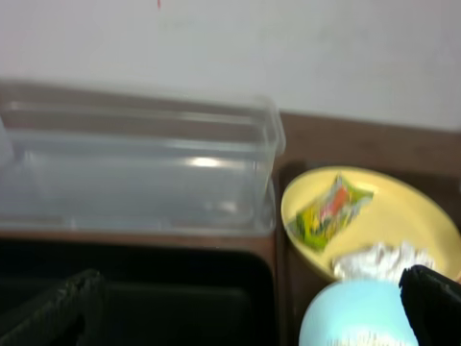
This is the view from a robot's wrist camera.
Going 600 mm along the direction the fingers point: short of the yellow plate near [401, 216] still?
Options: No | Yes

No

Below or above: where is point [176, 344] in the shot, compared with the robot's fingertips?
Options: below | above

below

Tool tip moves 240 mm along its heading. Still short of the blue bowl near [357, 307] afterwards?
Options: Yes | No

No

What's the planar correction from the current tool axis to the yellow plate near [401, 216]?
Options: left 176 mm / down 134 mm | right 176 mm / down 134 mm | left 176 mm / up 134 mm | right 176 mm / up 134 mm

right 176 mm / down 134 mm

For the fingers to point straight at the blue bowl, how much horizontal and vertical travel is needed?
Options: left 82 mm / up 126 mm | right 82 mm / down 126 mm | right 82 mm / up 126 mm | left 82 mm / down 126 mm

right 82 mm / down 126 mm

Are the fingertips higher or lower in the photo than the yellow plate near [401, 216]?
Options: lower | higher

lower

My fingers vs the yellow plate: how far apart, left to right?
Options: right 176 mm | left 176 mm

right 176 mm

